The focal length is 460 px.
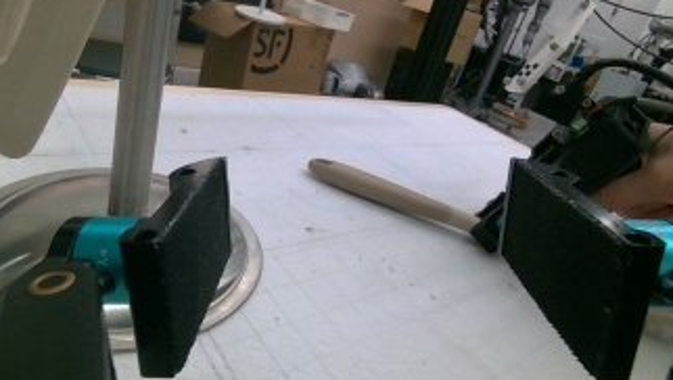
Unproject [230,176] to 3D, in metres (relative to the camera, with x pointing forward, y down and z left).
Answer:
(0.339, -0.010, 0.079)

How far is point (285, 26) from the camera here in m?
1.871

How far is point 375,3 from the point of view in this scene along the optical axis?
10.360 feet

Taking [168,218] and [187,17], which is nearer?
[168,218]

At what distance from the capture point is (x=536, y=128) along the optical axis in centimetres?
361.4

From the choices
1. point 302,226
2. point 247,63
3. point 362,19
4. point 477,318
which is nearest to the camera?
point 477,318

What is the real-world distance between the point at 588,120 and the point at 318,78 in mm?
1953

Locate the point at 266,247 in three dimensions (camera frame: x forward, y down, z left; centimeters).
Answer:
(27.4, 3.4, 4.2)

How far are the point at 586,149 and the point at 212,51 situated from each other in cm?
184.8

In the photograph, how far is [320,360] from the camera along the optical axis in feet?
0.694

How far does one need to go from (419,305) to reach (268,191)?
5.33 inches

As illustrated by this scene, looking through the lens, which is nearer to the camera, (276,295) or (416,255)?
(276,295)

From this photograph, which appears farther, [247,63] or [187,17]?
[187,17]

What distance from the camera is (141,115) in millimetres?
223

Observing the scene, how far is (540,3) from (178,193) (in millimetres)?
4073

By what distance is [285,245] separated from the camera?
0.281 m

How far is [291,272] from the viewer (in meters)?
0.260

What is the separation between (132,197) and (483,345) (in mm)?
210

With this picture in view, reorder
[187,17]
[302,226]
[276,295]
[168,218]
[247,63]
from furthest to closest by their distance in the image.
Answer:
[187,17] → [247,63] → [302,226] → [276,295] → [168,218]

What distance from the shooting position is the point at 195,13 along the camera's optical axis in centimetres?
184.9

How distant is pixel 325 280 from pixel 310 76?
195.9cm

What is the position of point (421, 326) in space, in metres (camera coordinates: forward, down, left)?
(0.254, 0.075, -0.046)

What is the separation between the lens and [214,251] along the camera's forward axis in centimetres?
9.4
